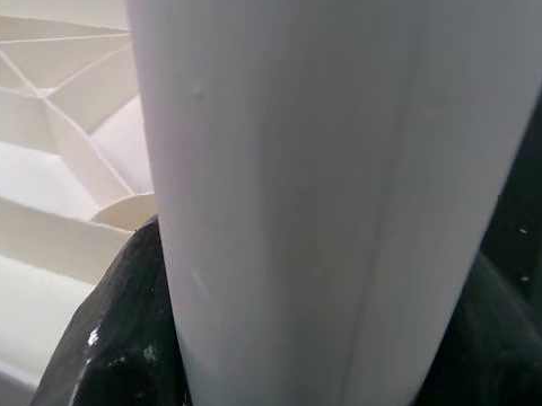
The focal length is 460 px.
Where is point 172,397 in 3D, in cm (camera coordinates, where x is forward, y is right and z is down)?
(6.2, -1.3, 2.6)

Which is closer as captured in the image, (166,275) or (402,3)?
(402,3)

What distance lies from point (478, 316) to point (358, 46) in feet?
0.126

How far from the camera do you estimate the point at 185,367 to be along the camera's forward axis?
64 millimetres

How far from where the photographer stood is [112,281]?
6.5cm

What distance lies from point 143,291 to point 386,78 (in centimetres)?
4.2

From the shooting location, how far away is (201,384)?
6.3cm

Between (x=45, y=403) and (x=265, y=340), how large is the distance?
2.8cm

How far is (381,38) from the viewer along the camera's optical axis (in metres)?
0.044

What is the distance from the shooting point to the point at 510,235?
22.5 cm

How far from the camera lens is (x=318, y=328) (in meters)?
0.054

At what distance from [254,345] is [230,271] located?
0.010 metres

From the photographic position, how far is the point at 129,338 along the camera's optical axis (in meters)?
0.057

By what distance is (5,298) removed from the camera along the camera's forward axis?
15.8cm

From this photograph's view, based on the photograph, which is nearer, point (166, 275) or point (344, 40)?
point (344, 40)

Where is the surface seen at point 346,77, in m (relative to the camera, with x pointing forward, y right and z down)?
(0.045, 0.007, -0.013)

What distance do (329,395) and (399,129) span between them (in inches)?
1.32

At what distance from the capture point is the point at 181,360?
6.4cm

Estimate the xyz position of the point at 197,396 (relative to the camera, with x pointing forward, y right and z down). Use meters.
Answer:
(0.065, -0.010, 0.027)
